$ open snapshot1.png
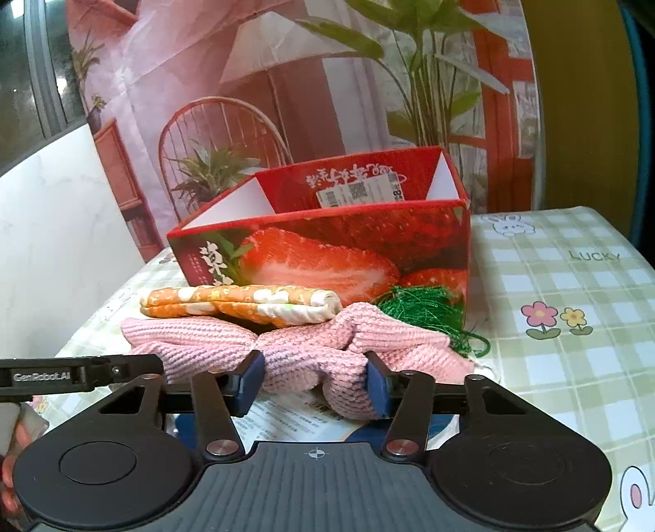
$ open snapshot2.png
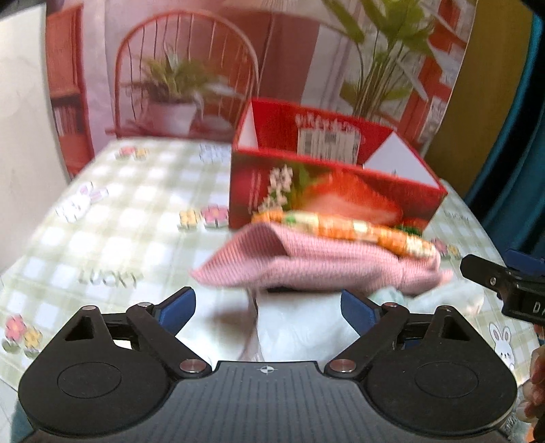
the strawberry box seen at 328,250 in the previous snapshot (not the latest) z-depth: 25.4 centimeters.
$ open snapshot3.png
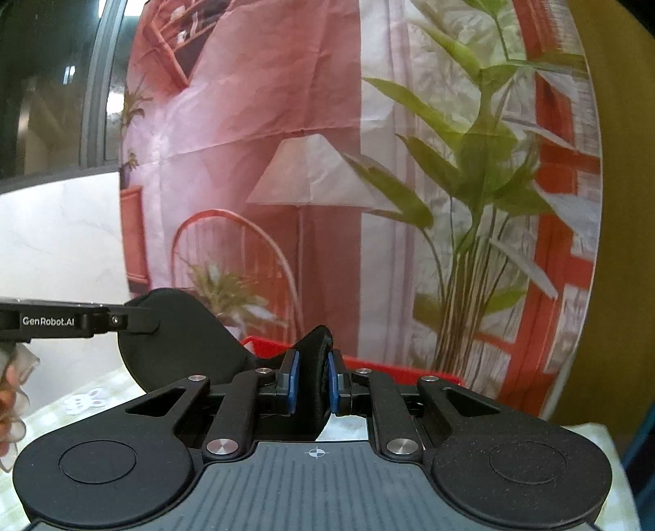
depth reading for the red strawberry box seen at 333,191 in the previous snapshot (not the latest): 30.7 centimeters.
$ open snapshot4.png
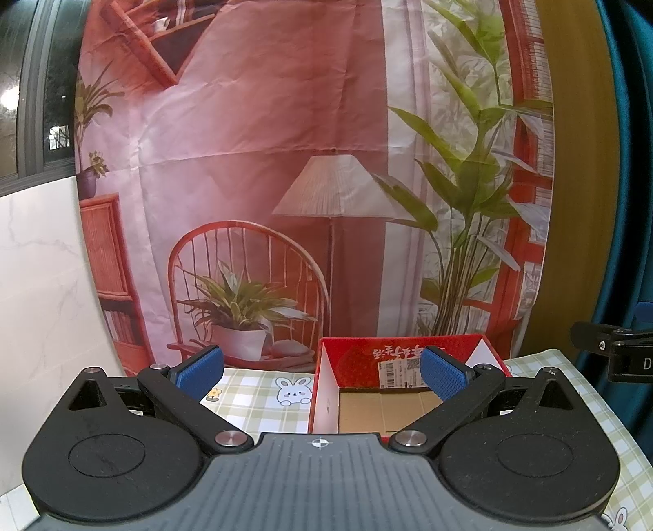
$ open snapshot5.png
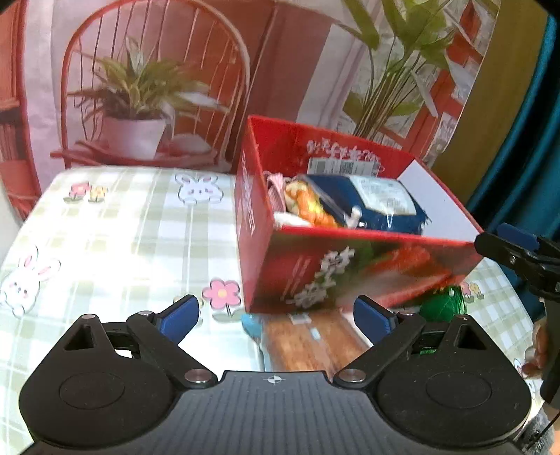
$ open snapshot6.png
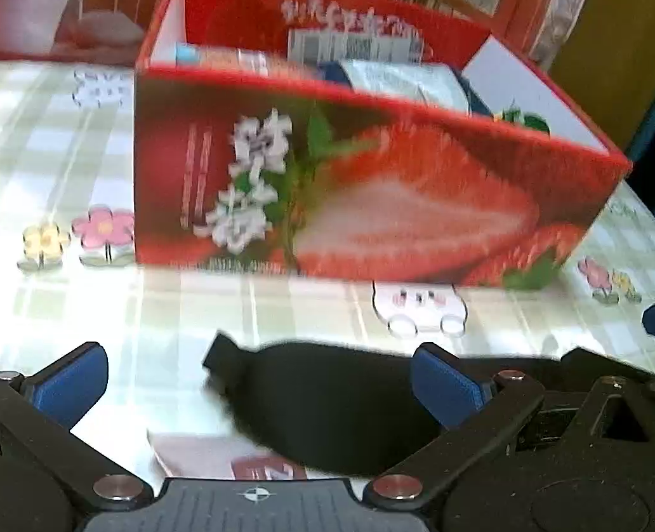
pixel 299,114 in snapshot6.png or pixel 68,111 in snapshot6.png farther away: Pixel 68,111 in snapshot6.png.
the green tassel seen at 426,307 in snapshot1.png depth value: 23.1 centimeters.
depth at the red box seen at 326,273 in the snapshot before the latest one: 22.0 centimeters.
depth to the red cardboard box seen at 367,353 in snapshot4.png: 52.4 centimeters.
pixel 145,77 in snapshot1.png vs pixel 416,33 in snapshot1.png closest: Pixel 416,33 in snapshot1.png.
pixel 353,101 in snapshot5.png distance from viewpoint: 48.4 centimeters.
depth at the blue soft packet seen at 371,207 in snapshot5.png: 29.1 centimeters.
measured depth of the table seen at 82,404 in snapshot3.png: 41.1 centimeters.
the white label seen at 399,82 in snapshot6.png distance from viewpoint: 32.3 centimeters.
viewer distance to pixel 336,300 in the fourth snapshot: 65.5 centimeters.
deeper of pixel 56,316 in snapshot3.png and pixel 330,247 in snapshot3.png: Pixel 330,247 in snapshot3.png.
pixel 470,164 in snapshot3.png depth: 37.9 centimeters.
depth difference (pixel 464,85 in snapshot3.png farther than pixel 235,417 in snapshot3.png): 27.4 centimeters.
